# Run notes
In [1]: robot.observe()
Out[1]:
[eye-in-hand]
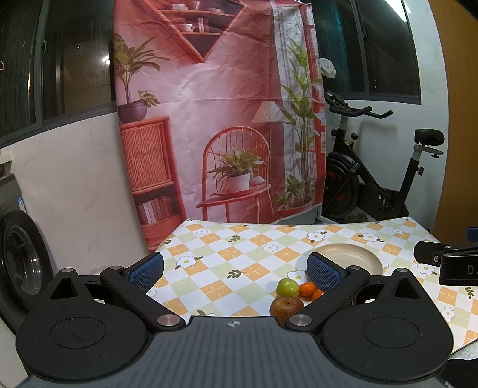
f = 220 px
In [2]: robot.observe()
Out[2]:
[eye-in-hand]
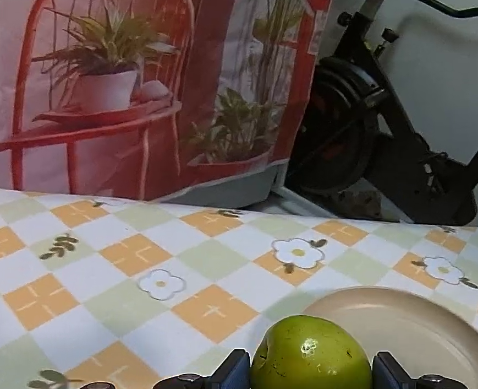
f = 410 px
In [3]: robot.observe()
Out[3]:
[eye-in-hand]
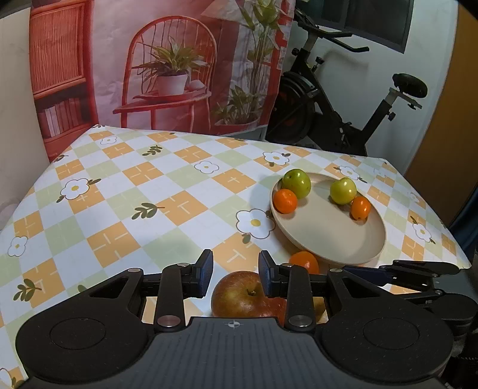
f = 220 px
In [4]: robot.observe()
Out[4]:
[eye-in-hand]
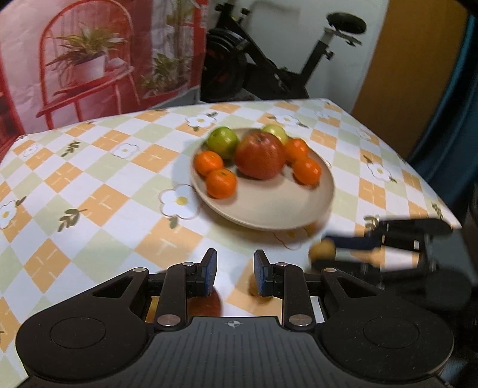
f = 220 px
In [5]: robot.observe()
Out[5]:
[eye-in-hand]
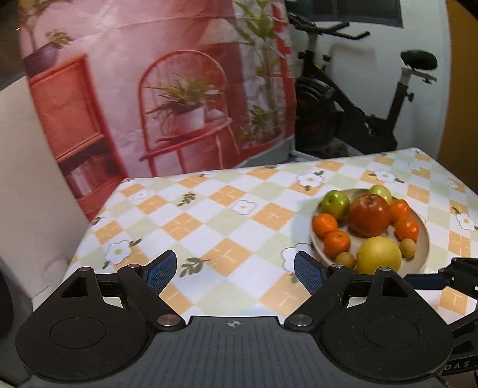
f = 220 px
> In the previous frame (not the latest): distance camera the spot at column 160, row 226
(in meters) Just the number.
0.243
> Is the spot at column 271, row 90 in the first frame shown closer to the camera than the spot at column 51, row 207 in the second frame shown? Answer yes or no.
No.
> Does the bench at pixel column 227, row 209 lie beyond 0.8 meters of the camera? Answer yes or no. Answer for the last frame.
No.
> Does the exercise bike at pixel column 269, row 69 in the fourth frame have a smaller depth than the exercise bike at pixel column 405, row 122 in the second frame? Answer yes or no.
Yes.
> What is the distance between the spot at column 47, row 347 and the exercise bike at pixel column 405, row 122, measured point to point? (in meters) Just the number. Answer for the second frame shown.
1.197
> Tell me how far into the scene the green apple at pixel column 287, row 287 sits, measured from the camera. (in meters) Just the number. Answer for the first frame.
0.416
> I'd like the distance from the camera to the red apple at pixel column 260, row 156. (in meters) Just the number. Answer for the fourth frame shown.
0.268
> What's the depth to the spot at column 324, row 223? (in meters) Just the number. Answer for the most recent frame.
0.293
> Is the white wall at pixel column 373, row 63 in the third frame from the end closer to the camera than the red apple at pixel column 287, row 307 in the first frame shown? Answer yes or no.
No.
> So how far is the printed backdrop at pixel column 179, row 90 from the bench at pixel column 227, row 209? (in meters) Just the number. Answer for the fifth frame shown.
0.589
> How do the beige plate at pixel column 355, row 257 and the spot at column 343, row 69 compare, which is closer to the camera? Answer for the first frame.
beige plate at pixel column 355, row 257
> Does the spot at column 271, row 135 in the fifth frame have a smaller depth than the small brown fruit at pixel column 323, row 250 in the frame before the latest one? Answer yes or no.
No.
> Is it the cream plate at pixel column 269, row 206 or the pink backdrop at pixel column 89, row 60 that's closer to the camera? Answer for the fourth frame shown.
cream plate
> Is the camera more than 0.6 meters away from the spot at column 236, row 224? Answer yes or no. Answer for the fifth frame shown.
No.
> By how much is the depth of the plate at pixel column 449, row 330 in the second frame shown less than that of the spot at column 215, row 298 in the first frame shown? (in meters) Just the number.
0.133
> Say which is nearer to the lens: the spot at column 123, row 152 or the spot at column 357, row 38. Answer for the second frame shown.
spot at column 123, row 152
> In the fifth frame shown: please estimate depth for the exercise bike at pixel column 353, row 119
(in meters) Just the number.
1.108
